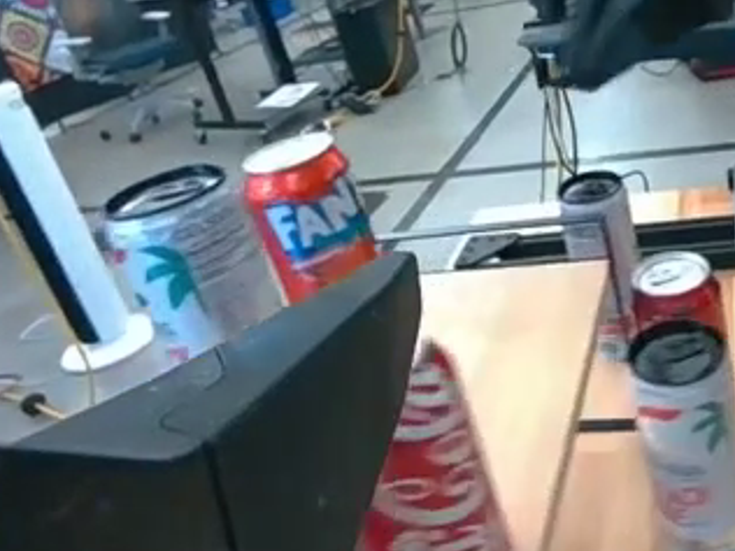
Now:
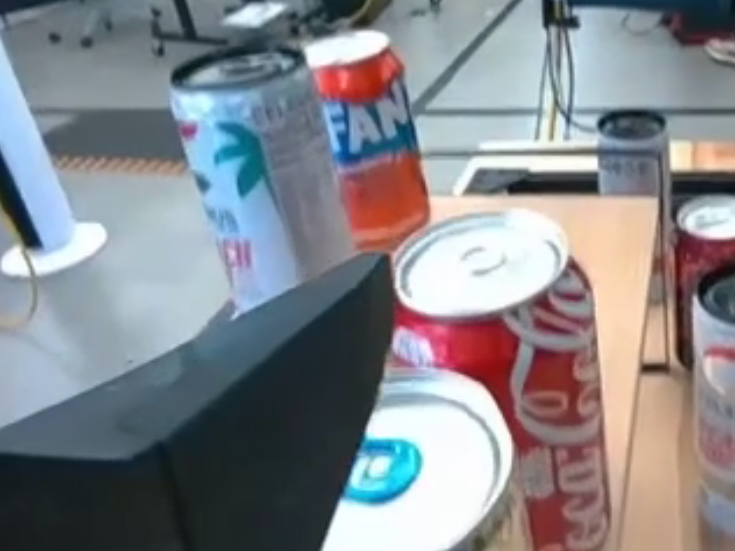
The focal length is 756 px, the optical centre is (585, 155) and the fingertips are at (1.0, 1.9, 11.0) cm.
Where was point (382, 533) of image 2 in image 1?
out of view
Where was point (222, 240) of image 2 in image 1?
[168, 348]
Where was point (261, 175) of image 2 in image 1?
[190, 289]
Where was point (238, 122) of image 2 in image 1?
[160, 245]
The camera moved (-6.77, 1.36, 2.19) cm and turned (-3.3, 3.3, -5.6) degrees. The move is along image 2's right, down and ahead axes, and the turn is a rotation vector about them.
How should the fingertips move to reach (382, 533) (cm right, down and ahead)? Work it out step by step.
Match in image 1: out of view, so can't triangulate
Depth ≈ 13.0 cm
Right of the camera = (x − centre x) × depth ÷ focal length = (382 − 585) × 13.0 ÷ 756 = -3.5 cm
Down from the camera = (y − centre y) × depth ÷ focal length = (533 − 155) × 13.0 ÷ 756 = 6.5 cm
From the fingertips = (right, down, depth) − fingertips = (-3.5, 6.5, 13.0) − (1.0, 1.9, 11.0) = (-4.5, 4.6, 2.0) cm
If I closed now, would that point be between the fingertips? no
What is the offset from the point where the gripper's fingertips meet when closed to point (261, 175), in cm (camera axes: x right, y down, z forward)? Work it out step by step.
Match in image 1: (190, 289)
Lens distortion: small
Corrected for the turn = (190, 289) rotated by (3.3, -3.3, 5.6) degrees = (126, 206)
Parallax in x = 126 − 261 = -135 px
Pixels from centre = 126 − 585 = -459 px
Depth = (focal length × move right − pixels from centre × move ahead) ÷ parallax = (756 × (-6.77) − (-459) × 2.19) ÷ (-135) = (-5118.12 − (-1005.21)) ÷ (-135) = -4112.91 ÷ (-135) = 30.5 cm
Right of the camera = (x − centre x) × depth ÷ focal length = (261 − 585) × 30.5 ÷ 756 = -13.1 cm
Down from the camera = (y − centre y) × depth ÷ focal length = (175 − 155) × 30.5 ÷ 756 = 0.8 cm
From the fingertips = (right, down, depth) − fingertips = (-13.1, 0.8, 30.5) − (1.0, 1.9, 11.0) = (-14.1, -1.1, 19.5) cm
If I closed now, would that point be between the fingertips? no
